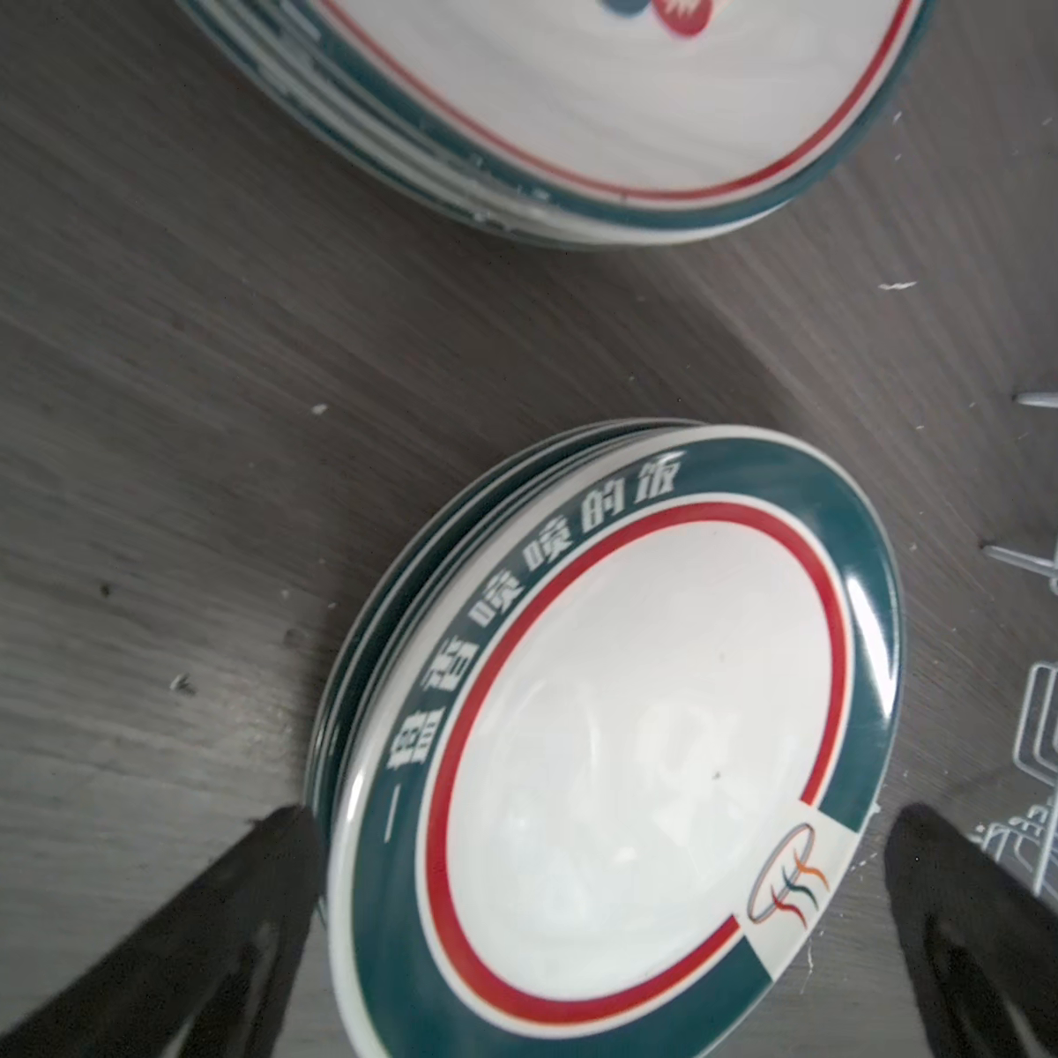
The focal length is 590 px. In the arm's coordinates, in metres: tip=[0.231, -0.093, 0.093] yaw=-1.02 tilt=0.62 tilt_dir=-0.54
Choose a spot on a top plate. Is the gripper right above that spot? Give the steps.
Top plate: at (653, 126)
Spot straight below the gripper: (493, 728)
Gap right in the picture ≈ 0.037 m
Gap up in the picture ≈ 0.116 m
Picture right, in the arm's axes = (cos(yaw), sin(yaw)) = (cos(-1.02), sin(-1.02)) = (0.523, -0.852)
Picture up, in the arm's axes = (-sin(yaw), cos(yaw)) = (0.852, 0.523)
Move = gap right * picture right + gap up * picture up = 0.037 * (0.523, -0.852) + 0.116 * (0.852, 0.523) = (0.118, 0.029) m
Target = tip + move = (0.231, -0.093) + (0.118, 0.029) = (0.349, -0.064) m
Length of the move = sqrt(0.118^2 + 0.029^2) = 0.122 m
Lined up (within 0.02 m)? 0.122 >= 0.02, so no
